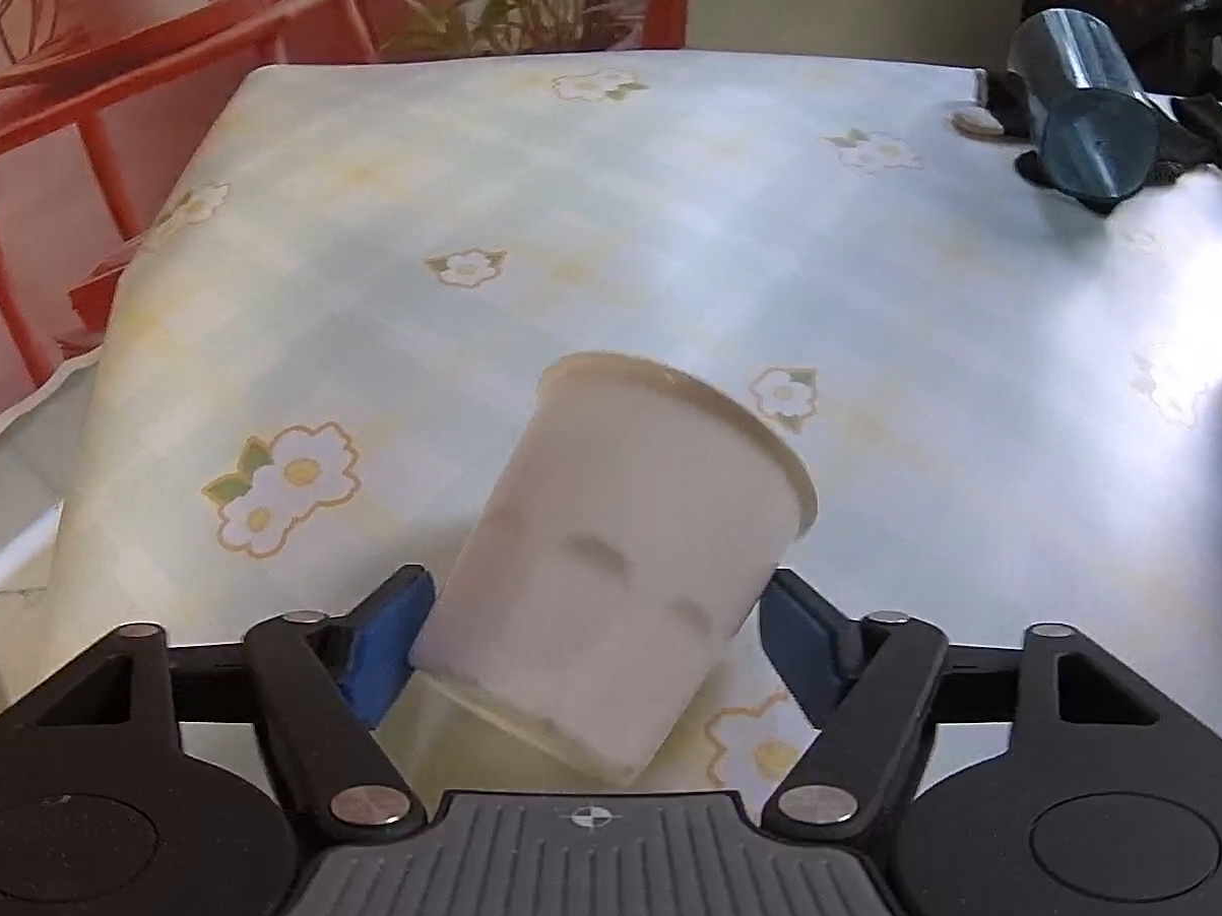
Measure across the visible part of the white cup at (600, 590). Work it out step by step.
Real span ≈ 6.7 cm
Endpoints: (520, 740), (710, 388)
Apparent span = √((710 − 520)² + (740 − 388)²) = 400 px
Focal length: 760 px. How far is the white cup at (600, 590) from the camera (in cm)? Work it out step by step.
Depth = focal length × real span / apparent span = 760 × 6.7 / 400 = 12.7 cm
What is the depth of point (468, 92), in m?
0.332
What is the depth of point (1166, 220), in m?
0.295
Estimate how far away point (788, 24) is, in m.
1.231
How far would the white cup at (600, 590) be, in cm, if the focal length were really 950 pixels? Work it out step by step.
Depth = focal length × real span / apparent span = 950 × 6.7 / 400 = 15.9 cm
